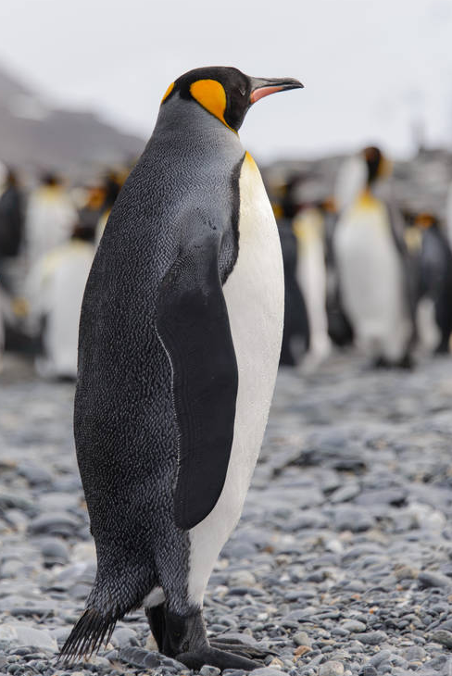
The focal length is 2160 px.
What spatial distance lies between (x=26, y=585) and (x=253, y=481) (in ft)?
10.1

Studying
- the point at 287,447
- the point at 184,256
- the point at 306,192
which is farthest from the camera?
the point at 306,192

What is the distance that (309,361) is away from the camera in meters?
20.3

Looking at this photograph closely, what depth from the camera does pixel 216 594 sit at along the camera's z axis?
6.82 metres

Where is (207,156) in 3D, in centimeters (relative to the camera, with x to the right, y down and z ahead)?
(-5, -47, 554)

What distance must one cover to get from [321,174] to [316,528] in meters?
39.4

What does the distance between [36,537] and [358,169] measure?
24.5m

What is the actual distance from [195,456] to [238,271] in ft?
1.80

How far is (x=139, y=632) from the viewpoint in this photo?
20.2ft

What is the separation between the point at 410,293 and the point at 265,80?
1287 centimetres

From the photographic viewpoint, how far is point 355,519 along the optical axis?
26.6 ft

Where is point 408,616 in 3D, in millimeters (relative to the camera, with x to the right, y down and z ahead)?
(487, 745, 5800)

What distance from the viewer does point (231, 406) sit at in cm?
497

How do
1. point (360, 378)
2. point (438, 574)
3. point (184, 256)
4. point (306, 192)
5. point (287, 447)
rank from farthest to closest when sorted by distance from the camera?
1. point (306, 192)
2. point (360, 378)
3. point (287, 447)
4. point (438, 574)
5. point (184, 256)

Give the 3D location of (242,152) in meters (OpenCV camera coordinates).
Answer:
(0.04, -0.49, 5.67)

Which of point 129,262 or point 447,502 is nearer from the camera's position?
point 129,262

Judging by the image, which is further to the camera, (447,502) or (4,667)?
(447,502)

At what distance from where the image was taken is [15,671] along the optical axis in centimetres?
527

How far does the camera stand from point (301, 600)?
255 inches

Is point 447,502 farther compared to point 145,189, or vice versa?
point 447,502

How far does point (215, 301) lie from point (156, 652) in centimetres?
100

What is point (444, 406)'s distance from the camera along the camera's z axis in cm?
1372

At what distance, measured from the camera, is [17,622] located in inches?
243
